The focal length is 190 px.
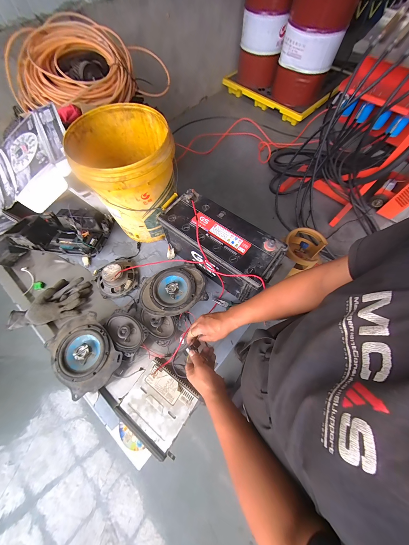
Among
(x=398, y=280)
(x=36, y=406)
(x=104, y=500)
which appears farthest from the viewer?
(x=36, y=406)

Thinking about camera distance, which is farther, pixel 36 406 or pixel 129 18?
pixel 36 406

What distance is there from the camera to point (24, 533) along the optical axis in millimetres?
1110

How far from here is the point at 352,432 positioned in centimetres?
18.2

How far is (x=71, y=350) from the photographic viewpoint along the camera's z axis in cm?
60.3

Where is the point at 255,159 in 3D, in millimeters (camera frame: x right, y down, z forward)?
(394, -863, 1481)

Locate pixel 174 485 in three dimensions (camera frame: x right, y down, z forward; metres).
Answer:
(-0.173, 1.232, 1.119)

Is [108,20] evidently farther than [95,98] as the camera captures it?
Yes

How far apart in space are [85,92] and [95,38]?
0.20 meters

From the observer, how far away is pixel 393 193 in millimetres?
1079

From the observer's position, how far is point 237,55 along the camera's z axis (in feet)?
3.86

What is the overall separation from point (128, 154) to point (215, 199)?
0.95 meters

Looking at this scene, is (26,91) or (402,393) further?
(26,91)

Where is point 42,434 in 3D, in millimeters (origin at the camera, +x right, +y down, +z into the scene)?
(-1034, 1038, 1236)

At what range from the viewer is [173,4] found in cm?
95.4

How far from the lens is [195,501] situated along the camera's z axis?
107.9cm

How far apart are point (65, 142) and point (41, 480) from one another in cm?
184.8

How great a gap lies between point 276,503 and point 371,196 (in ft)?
4.88

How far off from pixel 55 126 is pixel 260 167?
1288mm

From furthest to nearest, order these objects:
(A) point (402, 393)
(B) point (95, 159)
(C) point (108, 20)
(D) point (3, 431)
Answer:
(D) point (3, 431)
(C) point (108, 20)
(B) point (95, 159)
(A) point (402, 393)

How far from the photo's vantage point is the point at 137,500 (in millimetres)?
1118

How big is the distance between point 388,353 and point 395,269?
0.341 ft

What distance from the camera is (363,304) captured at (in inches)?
9.32
